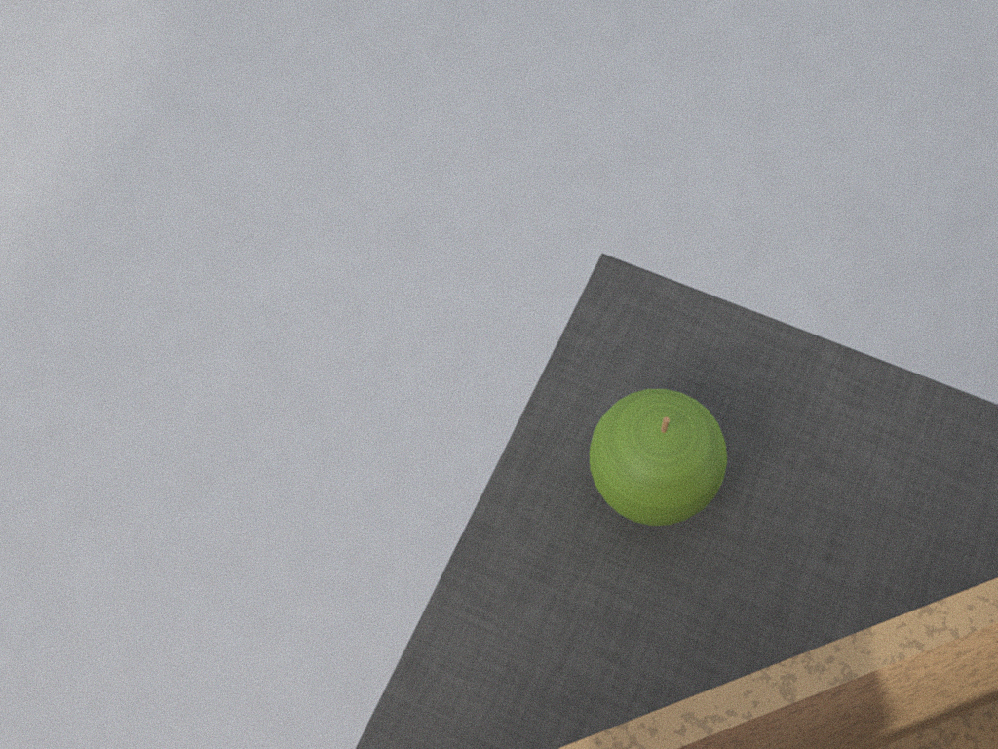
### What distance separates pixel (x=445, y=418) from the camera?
1.47 metres

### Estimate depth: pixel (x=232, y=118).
1.64 metres

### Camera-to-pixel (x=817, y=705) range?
0.49 metres

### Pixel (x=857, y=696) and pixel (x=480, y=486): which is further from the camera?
pixel (x=480, y=486)

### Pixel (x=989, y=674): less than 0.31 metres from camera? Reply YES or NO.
NO

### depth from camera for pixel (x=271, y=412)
1.48 metres

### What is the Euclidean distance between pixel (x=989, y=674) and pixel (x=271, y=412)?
1.00 metres

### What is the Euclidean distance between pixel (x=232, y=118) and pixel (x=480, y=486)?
0.51 metres

